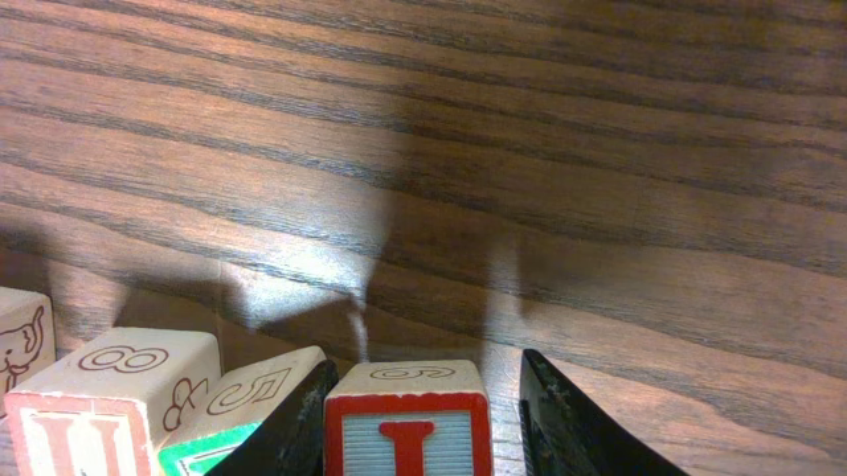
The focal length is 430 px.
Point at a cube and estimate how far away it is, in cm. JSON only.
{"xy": [28, 337], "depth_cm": 10.9}
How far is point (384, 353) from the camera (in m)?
0.11
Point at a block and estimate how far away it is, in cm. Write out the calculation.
Pixel: (406, 417)
Opposite edges: (326, 418), (489, 418)
Span in the image = 489 - 326 = 163 px
True span ~ 2.9 cm
Distance = focal length * true span / span in the image = 430 * 2.9 / 163 = 7.7 cm
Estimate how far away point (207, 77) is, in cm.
10.0
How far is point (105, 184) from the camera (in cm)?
10.7
